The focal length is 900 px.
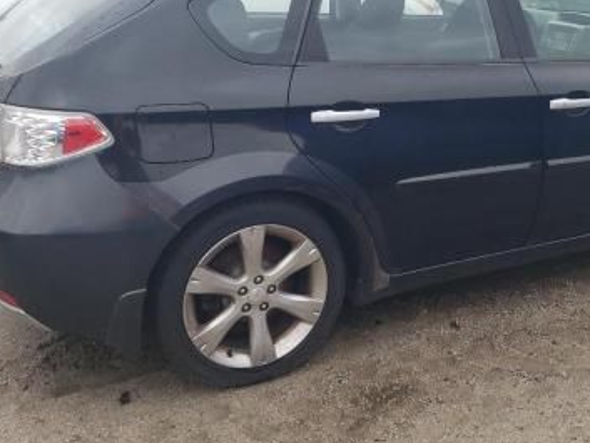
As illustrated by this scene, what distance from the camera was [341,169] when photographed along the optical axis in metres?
3.16

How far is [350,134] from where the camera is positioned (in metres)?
3.15

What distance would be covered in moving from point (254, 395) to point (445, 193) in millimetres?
1021

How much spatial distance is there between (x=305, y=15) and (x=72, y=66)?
81 centimetres

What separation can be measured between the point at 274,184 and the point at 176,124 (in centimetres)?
38

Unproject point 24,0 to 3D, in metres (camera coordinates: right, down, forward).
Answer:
(-1.08, -0.89, 3.68)

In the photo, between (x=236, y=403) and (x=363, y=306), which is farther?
(x=363, y=306)

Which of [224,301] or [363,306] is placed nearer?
[224,301]

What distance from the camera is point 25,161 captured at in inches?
115

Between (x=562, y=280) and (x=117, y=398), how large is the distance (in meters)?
2.05

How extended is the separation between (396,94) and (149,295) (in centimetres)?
111

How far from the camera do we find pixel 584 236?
3.80 metres

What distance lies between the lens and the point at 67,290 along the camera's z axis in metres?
2.97

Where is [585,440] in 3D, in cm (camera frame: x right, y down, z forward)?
(96, 72, 292)

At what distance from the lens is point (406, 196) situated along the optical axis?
332 cm

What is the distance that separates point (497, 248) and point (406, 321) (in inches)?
19.5

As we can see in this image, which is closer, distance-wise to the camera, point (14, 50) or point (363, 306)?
point (14, 50)

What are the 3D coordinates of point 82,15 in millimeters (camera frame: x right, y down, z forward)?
(-723, -705, 3113)

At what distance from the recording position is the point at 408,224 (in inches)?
133

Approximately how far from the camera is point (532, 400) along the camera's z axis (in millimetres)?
3153

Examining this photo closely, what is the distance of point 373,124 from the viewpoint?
3.18 metres
